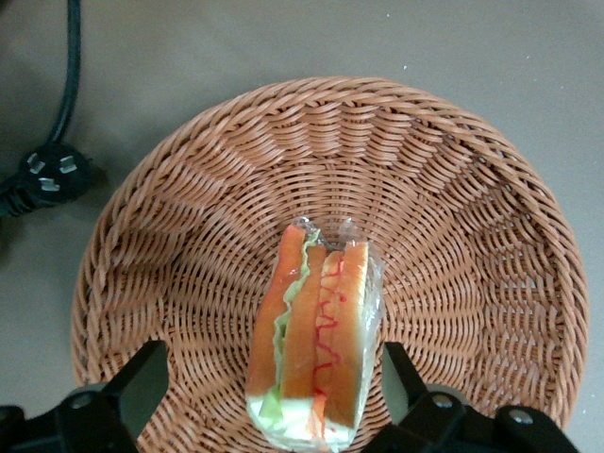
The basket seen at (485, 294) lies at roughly 25.1 cm from the camera.
